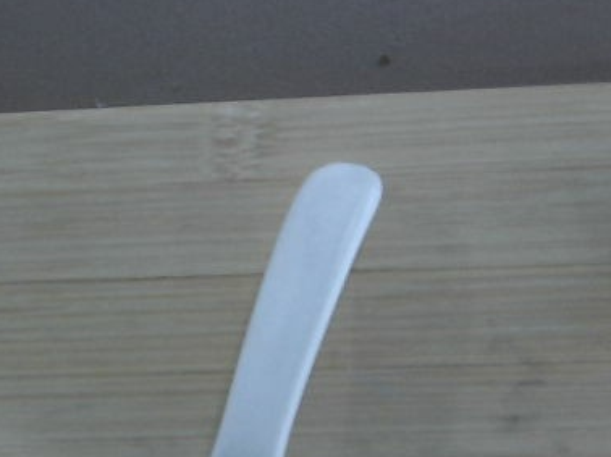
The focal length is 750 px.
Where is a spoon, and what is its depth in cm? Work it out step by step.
Location: (337, 199)
Endpoints: (243, 348), (309, 370)
Size in pixels = √((309 − 243)² + (370 − 348)²) = 70 px
True size ≈ 1.6 cm
Distance = focal length × true size ÷ size in pixels = 750 × 1.6 ÷ 70 = 17.1 cm
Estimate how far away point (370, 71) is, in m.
0.196
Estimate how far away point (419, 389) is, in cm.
17.5
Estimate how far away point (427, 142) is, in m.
0.179
